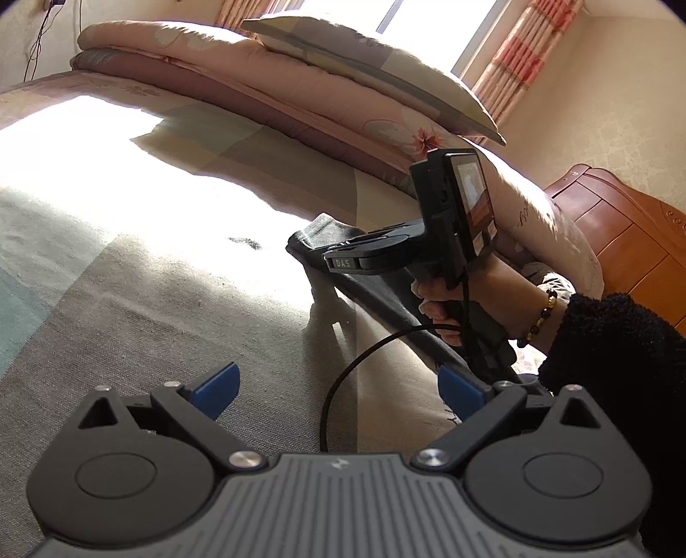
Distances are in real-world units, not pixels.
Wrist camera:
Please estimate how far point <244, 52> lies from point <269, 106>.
15.3 cm.
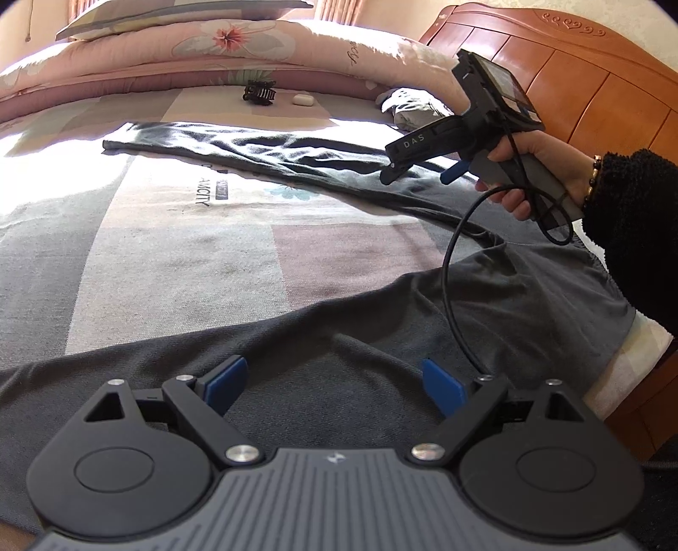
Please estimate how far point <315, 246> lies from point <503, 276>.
20.4 cm.
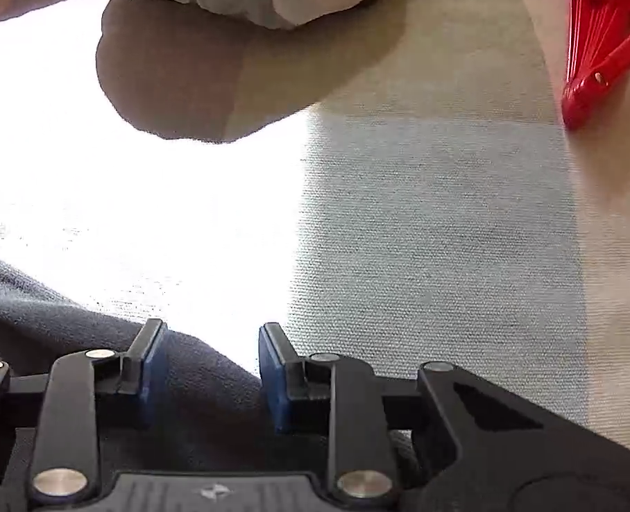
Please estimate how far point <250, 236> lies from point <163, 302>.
4.8 cm.
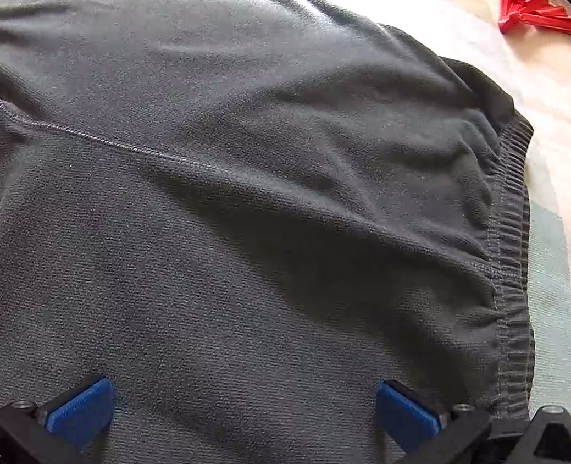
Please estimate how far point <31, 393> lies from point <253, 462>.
8.7 cm.
